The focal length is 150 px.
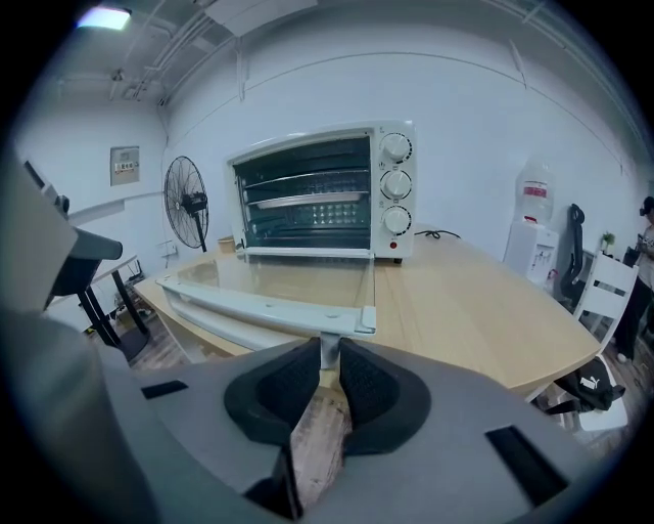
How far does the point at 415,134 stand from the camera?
19.4 centimetres

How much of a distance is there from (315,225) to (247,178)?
9.69 inches

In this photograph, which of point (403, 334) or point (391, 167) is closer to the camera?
point (403, 334)

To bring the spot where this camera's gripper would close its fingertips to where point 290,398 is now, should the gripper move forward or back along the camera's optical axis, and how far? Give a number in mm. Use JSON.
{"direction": "back", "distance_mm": 35}

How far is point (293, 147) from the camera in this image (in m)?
0.26

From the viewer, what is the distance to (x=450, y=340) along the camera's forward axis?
0.13 meters

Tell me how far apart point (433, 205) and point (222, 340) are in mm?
1259

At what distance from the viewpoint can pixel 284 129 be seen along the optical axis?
1.00 meters

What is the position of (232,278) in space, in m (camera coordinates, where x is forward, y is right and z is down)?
(0.274, -0.193, 0.031)

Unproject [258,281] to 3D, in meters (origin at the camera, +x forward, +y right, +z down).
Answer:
(0.263, -0.130, 0.033)

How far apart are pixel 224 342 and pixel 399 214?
31.0 cm

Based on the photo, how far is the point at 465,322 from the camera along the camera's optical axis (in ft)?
0.47

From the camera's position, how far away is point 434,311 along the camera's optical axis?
0.564 ft

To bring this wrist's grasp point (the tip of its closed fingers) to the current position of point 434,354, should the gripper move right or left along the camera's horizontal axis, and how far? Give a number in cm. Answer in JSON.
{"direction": "right", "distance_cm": 10.6}

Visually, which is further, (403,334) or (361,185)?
(361,185)

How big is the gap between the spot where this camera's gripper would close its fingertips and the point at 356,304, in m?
0.10

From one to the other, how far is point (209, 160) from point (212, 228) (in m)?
0.80

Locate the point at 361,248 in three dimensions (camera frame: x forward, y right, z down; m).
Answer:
(0.313, 0.064, -0.031)

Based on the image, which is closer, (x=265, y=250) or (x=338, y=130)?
(x=338, y=130)

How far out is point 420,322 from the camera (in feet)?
0.52

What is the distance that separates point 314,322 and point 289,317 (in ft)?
0.07

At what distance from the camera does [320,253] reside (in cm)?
31.9

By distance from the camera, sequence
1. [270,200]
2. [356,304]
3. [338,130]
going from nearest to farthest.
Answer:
[356,304] → [338,130] → [270,200]

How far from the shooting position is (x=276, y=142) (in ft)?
0.82

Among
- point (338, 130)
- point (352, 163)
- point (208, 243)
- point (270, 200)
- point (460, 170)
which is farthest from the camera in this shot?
point (208, 243)

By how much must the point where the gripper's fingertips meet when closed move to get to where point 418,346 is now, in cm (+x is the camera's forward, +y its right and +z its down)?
(2.3, 9.4, 2.9)

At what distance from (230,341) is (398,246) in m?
0.29
